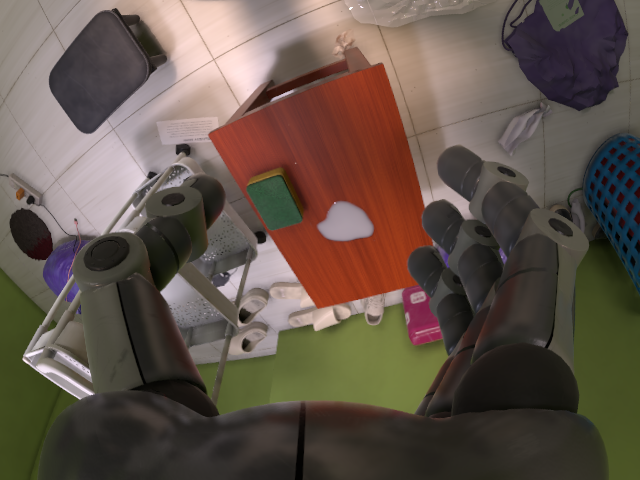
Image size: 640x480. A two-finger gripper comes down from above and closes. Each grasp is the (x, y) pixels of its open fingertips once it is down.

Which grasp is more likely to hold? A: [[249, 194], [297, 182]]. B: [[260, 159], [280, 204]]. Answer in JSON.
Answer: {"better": "A", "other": "finger_hits_object"}

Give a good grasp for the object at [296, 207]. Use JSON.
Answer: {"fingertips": [[245, 188], [296, 177]]}

